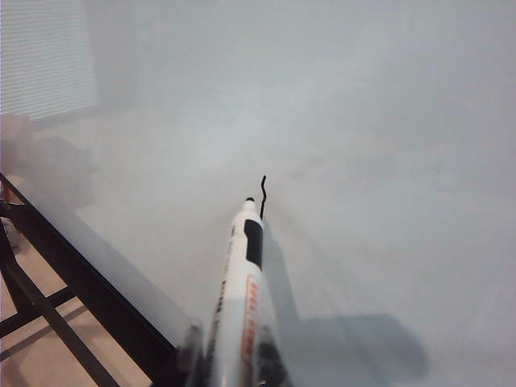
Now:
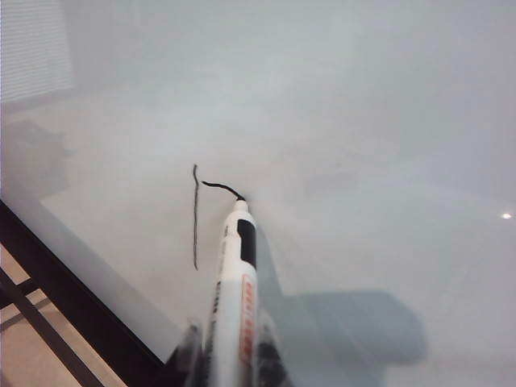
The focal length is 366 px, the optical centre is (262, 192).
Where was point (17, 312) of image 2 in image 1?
[45, 324]
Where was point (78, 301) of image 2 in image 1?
[117, 313]
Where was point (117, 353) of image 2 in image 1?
[157, 368]
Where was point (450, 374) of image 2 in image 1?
out of view
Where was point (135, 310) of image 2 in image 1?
[177, 323]
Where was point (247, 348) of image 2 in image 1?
on the gripper
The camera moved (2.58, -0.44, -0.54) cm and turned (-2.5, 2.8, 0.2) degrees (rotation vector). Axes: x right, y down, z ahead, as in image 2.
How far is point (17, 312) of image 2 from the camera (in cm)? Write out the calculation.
Match in image 1: (45, 324)
Lens distortion: small
With the camera's turn undone = (45, 324) rotated by (2.5, -2.8, -0.2) degrees = (24, 311)
Disparity in x = 24 − 17 = 7 px, too small to triangulate
Estimated depth ≈ 118.0 cm
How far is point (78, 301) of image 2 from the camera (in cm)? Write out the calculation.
Match in image 1: (117, 313)
Lens distortion: small
With the camera's turn undone = (117, 313) rotated by (2.5, -2.8, -0.2) degrees = (98, 298)
Disparity in x = 98 − 78 = 20 px
Pixels from centre = 98 − 262 = -164 px
Depth = (focal length × move right − pixels from centre × move ahead) ÷ disparity = (366 × 2.58 − (-164) × (-0.54)) ÷ 20 = (944.28 − 88.56) ÷ 20 = 855.72 ÷ 20 = 42.8 cm
